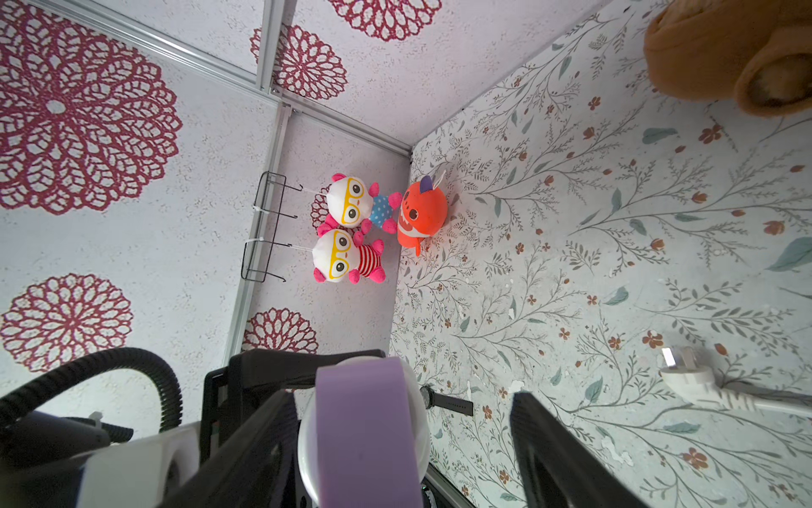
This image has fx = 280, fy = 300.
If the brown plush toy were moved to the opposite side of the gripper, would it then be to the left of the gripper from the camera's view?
yes
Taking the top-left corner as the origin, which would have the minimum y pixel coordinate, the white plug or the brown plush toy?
the brown plush toy
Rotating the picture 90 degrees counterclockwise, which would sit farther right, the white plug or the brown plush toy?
the white plug
